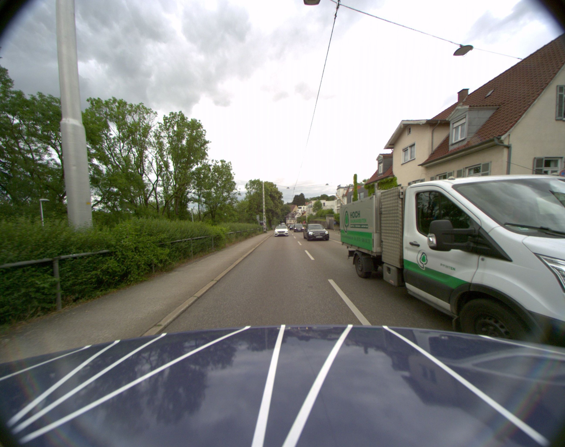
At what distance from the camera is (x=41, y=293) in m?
3.23

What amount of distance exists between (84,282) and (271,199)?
2218 inches

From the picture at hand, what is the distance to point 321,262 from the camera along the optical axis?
8.41 meters

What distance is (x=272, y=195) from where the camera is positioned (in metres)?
60.8

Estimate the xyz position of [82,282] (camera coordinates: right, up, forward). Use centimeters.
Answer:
(-400, -111, 394)

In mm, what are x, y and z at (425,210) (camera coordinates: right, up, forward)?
(2588, 283, 3612)

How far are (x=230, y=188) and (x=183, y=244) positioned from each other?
1542 inches

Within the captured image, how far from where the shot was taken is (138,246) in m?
5.34

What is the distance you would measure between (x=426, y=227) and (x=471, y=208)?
2.00m

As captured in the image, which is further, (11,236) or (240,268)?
(240,268)

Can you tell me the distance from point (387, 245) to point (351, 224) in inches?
93.3

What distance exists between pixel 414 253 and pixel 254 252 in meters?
9.57

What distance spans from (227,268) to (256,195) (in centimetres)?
4617

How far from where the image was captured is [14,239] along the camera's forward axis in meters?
3.20

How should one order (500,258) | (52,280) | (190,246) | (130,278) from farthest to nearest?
(190,246) > (130,278) > (52,280) > (500,258)

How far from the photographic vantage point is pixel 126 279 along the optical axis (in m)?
5.04

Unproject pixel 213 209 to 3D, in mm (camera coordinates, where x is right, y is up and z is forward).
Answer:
(-16763, 3930, 47147)

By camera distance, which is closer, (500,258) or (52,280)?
(500,258)

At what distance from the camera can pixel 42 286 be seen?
10.9ft

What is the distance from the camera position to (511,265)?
2.18 m

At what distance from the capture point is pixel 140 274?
207 inches

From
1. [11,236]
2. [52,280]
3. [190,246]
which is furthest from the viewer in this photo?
[190,246]

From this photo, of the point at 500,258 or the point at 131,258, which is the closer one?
the point at 500,258
